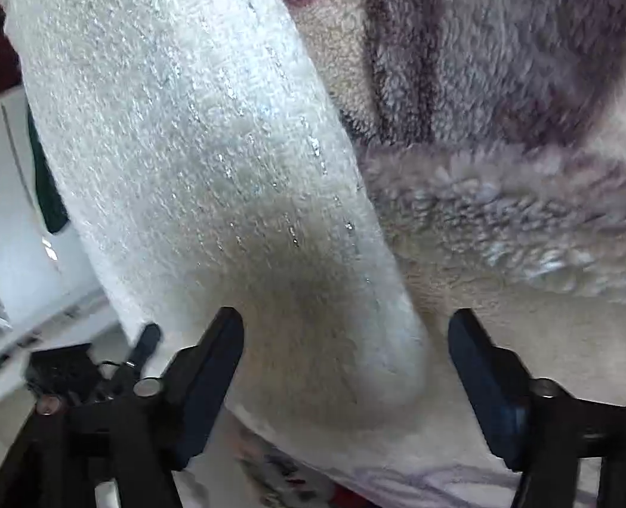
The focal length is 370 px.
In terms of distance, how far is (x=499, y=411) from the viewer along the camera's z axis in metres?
0.07

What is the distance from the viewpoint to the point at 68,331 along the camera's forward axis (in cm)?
124.3

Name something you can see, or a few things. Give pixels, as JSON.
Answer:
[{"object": "white garment", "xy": [181, 124]}]

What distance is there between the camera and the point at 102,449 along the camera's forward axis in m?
0.07

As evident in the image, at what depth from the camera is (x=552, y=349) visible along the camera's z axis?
15.0 cm

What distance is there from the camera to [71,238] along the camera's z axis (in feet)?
4.28

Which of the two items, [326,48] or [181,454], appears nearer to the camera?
[181,454]

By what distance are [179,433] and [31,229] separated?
155.9 cm

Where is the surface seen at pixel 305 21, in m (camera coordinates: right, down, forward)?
(-0.006, -0.107, 0.152)

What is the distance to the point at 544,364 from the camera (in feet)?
0.51

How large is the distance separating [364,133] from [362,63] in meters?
0.03

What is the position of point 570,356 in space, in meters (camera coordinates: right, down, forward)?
(0.120, 0.052, 0.144)

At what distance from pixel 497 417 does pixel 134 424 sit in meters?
0.08

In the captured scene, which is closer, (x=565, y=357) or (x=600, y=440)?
(x=600, y=440)

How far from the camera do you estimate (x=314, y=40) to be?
0.15 meters

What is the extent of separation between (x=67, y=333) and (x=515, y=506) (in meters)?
1.59

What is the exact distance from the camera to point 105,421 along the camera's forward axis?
67 mm
